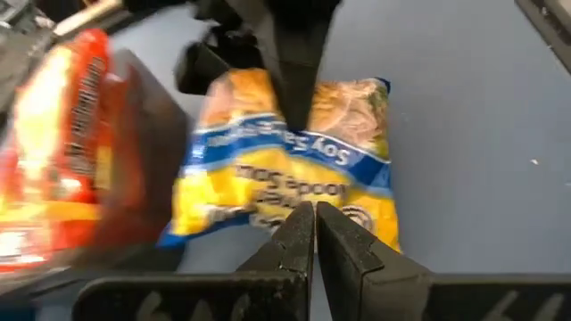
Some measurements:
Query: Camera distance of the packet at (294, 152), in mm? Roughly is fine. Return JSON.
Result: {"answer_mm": 130}
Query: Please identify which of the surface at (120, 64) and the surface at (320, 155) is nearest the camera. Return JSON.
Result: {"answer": "surface at (320, 155)"}
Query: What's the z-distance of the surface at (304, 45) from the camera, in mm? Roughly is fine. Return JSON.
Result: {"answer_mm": 149}
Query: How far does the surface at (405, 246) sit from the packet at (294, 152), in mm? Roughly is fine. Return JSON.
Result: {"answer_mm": 91}
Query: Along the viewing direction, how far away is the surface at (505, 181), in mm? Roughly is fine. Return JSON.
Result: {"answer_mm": 162}
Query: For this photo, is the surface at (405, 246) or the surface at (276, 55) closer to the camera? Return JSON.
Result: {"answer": "surface at (276, 55)"}
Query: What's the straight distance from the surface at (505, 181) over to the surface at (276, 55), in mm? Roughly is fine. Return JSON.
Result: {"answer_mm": 145}
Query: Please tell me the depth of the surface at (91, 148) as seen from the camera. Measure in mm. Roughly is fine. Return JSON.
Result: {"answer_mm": 185}
